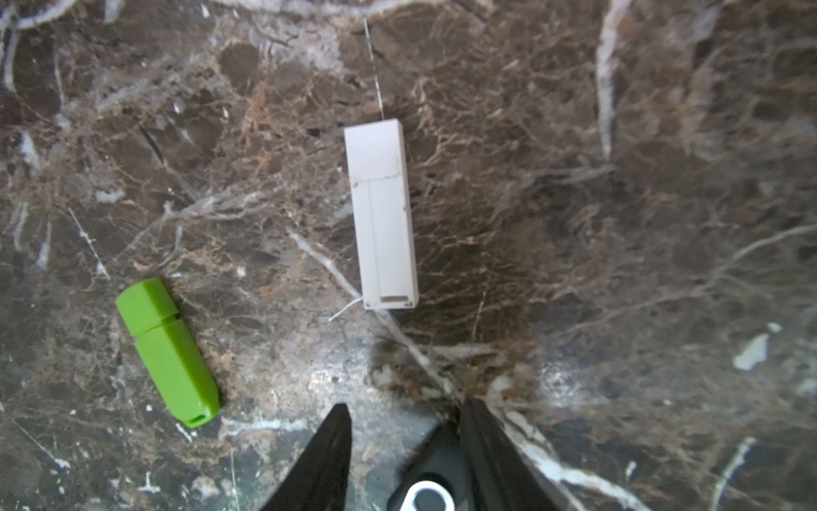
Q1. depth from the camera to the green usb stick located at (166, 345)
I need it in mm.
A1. 115 millimeters.

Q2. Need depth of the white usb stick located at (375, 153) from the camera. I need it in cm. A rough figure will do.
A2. 9 centimeters.

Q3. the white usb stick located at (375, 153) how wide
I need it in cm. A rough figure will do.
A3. 2 centimeters.

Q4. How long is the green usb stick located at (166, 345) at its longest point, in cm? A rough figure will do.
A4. 6 centimeters.

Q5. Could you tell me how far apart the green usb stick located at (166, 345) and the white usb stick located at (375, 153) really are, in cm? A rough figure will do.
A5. 11 centimeters.

